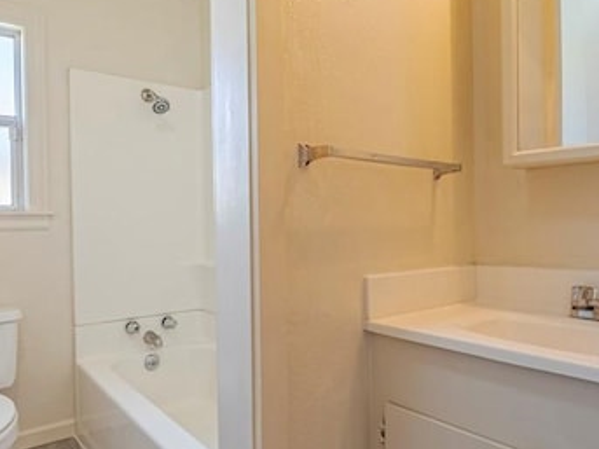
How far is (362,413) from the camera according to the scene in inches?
44.8

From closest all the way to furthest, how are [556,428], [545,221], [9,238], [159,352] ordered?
1. [556,428]
2. [545,221]
3. [9,238]
4. [159,352]

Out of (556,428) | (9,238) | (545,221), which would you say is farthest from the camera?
(9,238)

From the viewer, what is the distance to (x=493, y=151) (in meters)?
1.45

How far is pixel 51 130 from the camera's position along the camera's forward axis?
6.75ft

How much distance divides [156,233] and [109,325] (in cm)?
55

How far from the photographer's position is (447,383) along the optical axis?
3.36ft

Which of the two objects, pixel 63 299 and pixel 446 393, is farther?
pixel 63 299

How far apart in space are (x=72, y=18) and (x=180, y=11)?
63 cm

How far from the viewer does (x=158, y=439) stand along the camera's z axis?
1374 millimetres

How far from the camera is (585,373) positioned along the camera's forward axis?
0.84 m

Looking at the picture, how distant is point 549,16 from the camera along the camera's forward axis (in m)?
1.34

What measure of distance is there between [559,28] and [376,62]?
0.54 metres

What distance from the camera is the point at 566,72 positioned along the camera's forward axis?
1.31 meters

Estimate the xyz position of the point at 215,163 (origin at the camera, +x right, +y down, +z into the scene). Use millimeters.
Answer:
(-205, -143, 1034)

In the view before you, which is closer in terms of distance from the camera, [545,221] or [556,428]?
[556,428]

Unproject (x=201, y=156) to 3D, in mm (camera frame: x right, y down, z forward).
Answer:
(-592, -396, 2565)

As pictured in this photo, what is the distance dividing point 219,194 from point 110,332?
159cm

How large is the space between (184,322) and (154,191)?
2.51 ft

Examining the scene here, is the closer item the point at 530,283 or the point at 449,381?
the point at 449,381

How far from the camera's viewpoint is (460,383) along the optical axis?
101cm

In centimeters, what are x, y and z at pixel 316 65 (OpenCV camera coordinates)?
(3, -36, 103)

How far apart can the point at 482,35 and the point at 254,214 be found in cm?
99
